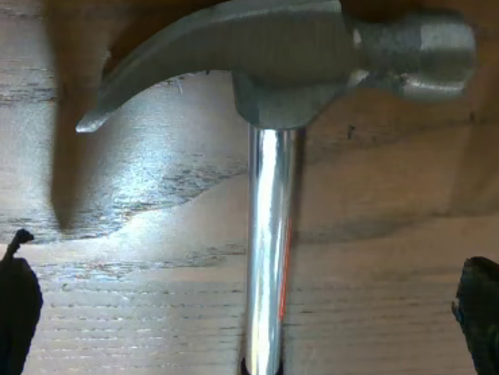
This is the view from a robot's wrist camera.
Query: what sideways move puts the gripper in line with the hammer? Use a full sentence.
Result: Measured sideways from the fingers, the position of the hammer is 9 mm to the right.
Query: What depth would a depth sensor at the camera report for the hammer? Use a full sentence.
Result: The range from the camera to the hammer is 71 mm.
